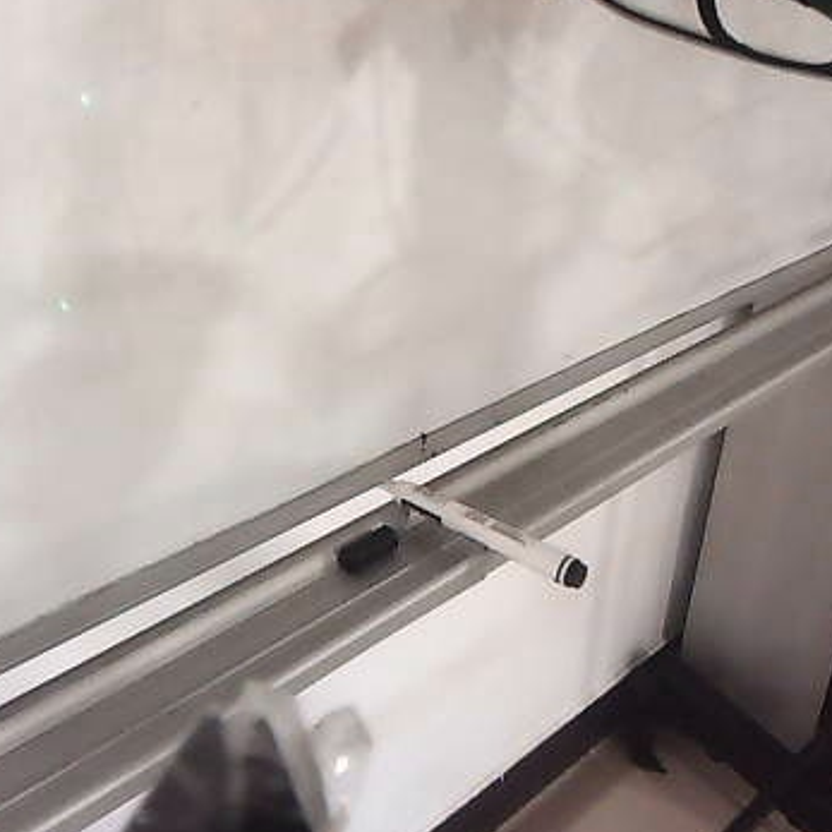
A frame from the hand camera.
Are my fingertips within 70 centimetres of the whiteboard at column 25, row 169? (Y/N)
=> Y
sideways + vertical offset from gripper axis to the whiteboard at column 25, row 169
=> left 10.3 centimetres and down 6.3 centimetres
